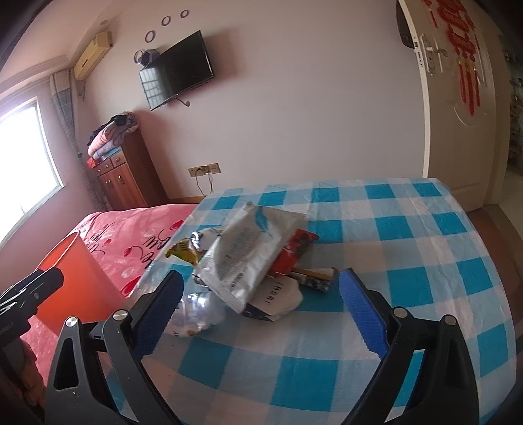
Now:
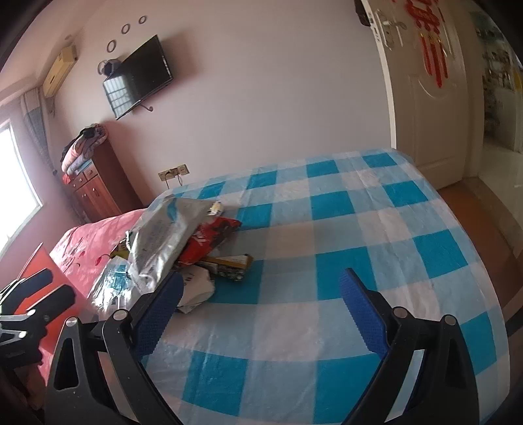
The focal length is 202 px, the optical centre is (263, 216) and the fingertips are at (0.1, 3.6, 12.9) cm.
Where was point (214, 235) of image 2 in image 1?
[297, 247]
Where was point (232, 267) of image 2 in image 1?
[320, 279]
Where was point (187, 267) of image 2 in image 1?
[279, 277]
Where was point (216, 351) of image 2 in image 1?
[307, 356]
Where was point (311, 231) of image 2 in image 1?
[380, 250]
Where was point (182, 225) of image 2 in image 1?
[275, 235]
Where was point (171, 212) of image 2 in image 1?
[260, 221]
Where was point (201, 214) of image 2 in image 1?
[294, 227]
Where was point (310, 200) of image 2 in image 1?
[374, 221]
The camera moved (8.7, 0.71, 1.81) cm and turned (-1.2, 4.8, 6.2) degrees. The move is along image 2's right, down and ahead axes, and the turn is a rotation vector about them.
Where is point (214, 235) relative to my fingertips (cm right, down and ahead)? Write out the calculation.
Same point in image 1: (297, 247)
Lens distortion: small
Without the rotation = (297, 247) rotated by (1.2, -4.8, -6.2) degrees = (283, 239)
Parallax in x = 283 − 214 = 69 px
Pixels from centre = 283 − 263 = 20 px
Depth = (focal length × move right − pixels from centre × move ahead) / parallax = (202 × 8.7 − 20 × 1.81) / 69 = (1757.4 − 36.2) / 69 = 1721.2 / 69 = 24.9 cm
Right of the camera ≈ -6.2 cm
Down from the camera ≈ 2.4 cm
Offset = (right, down, depth) − fingertips = (-6.2, 2.4, 24.9) − (0.1, 3.6, 12.9) = (-6.3, -1.2, 12.0) cm
Between the fingers? no
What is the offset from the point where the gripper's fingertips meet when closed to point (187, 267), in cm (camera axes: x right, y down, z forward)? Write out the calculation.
Same point in image 1: (279, 277)
Lens distortion: too large to triangulate
Estimated depth ≈ 21.3 cm
Right of the camera ≈ -8.6 cm
Down from the camera ≈ 5.8 cm
Offset = (right, down, depth) − fingertips = (-8.6, 5.8, 21.3) − (0.1, 3.6, 12.9) = (-8.7, 2.2, 8.4) cm
Between the fingers? no
